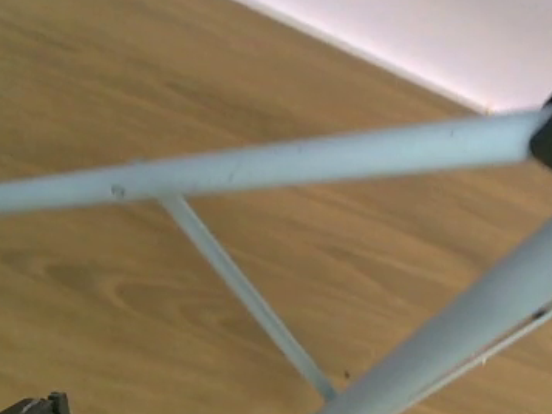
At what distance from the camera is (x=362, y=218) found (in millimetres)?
425

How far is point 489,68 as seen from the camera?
1.832 ft

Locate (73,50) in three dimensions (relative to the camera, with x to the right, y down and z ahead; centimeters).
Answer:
(-13.2, -10.4, 41.8)

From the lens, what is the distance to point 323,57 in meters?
0.51

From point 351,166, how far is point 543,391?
30.8 centimetres

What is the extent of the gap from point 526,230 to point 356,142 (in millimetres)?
367

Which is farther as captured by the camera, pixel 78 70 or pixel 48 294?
pixel 78 70

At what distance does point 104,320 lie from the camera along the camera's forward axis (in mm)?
318

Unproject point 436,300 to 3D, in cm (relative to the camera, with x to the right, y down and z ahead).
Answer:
(11.0, 6.4, 40.5)

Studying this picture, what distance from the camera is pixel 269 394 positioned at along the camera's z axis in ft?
1.07

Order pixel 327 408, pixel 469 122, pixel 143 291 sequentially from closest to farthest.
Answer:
pixel 469 122 < pixel 327 408 < pixel 143 291

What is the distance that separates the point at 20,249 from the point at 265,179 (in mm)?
190

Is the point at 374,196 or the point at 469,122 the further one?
the point at 374,196

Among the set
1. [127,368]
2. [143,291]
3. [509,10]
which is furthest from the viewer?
[509,10]

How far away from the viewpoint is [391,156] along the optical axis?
0.16m

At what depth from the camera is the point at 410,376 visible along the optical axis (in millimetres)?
215

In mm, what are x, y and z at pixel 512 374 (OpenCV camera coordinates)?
(159, 113, 392)

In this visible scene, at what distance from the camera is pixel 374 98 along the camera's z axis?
50.9cm

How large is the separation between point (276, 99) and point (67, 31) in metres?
0.15

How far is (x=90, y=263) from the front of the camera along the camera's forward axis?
1.096 feet

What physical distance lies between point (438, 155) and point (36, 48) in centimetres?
33.1

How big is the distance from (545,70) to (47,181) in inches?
18.67
